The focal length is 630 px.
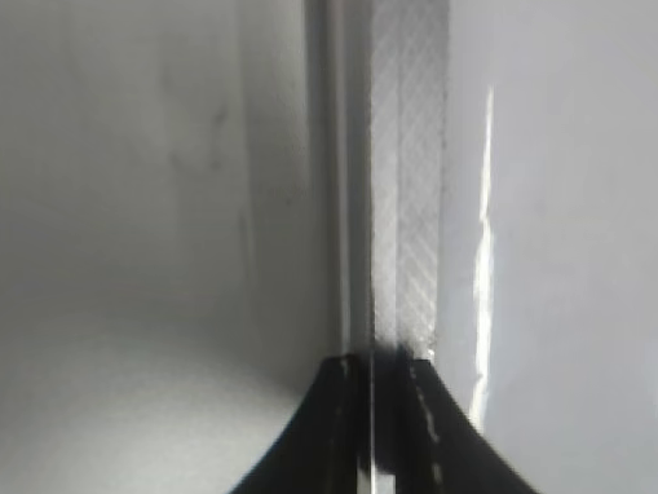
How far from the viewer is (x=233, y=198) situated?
11.1 centimetres

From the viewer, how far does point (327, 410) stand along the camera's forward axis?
98 mm

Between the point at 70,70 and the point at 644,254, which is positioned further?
the point at 644,254

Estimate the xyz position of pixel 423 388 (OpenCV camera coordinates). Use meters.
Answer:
(0.016, 0.023, 0.105)

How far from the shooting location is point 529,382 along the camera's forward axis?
145mm

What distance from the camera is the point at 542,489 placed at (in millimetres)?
159

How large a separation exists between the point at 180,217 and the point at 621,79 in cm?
9.2

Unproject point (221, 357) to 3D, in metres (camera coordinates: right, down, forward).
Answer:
(-0.020, 0.020, 0.118)

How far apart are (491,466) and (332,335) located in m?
0.048

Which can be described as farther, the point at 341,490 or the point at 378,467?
the point at 378,467

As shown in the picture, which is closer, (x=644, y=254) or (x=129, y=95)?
(x=129, y=95)

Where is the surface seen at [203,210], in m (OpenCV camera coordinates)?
(-0.021, -0.006, 0.110)

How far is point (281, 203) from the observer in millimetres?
114

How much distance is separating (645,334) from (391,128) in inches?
3.57

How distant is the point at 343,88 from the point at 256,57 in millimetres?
16

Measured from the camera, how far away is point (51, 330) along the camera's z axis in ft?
0.354

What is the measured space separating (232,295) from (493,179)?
56mm

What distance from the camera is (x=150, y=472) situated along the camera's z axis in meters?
0.120

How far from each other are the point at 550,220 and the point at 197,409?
81 mm

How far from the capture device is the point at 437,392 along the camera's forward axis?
105 mm

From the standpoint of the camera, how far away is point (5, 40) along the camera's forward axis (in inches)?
3.59
